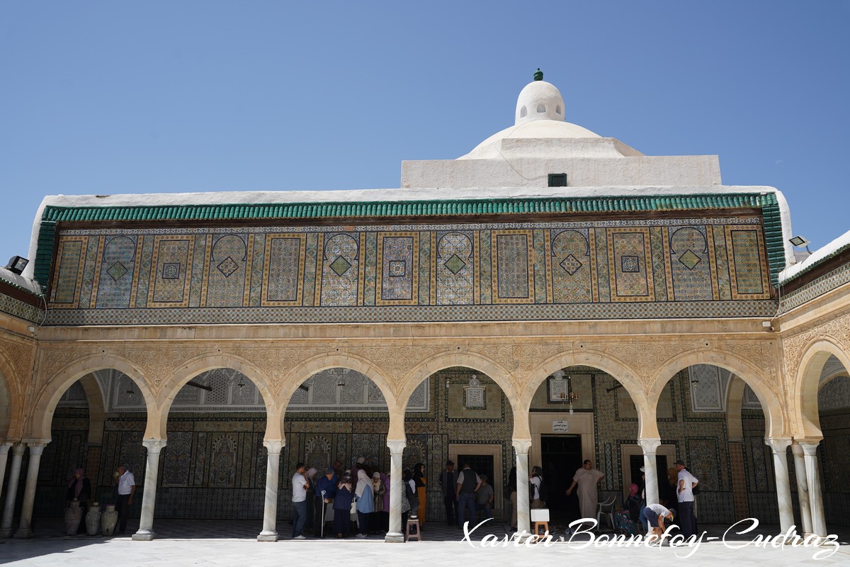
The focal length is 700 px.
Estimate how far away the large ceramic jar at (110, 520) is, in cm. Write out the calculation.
Opposite edges: (109, 505), (109, 535)
Physical size ~ 38.0 cm
Size in pixels = 535 - 505 = 30 px
Distance from the camera = focal length * physical size / size in pixels = 700 * 38.0 / 30 = 886.7 cm
